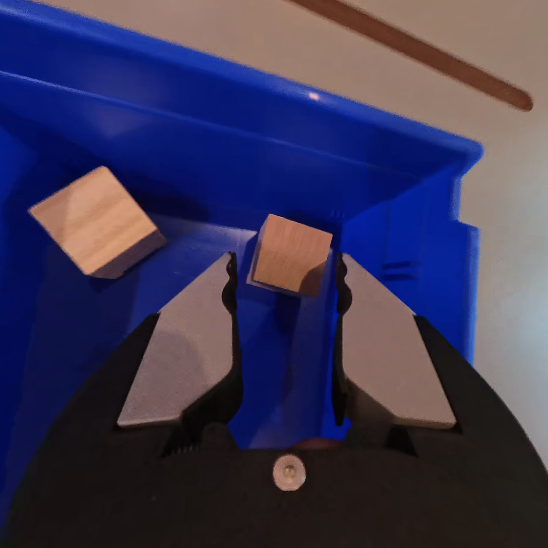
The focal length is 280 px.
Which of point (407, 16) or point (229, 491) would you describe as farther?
point (407, 16)

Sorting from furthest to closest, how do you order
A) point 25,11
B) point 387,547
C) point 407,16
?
point 407,16 → point 25,11 → point 387,547

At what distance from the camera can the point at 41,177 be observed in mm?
158

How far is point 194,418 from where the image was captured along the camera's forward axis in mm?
64

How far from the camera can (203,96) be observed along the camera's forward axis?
0.103 meters

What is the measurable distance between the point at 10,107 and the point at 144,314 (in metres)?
0.111

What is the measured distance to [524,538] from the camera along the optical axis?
4.2cm

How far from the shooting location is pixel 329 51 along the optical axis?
216 mm

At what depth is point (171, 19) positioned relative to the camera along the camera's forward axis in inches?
7.65

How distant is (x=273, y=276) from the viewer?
0.502 feet

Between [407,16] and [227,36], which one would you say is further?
[407,16]

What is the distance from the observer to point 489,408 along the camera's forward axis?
0.061 meters

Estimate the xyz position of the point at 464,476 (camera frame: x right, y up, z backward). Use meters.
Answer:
(0.036, -0.039, -0.050)

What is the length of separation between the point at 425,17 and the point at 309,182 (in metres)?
0.217

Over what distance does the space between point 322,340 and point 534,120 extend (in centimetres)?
29.1

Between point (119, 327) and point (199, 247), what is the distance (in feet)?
0.224

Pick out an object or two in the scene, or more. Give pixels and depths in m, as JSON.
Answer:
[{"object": "plain-faced cube", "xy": [290, 254], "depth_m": 0.155}, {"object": "blue bin", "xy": [207, 129], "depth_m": 0.119}]

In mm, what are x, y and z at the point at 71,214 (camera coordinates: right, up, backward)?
(-95, 28, -137)
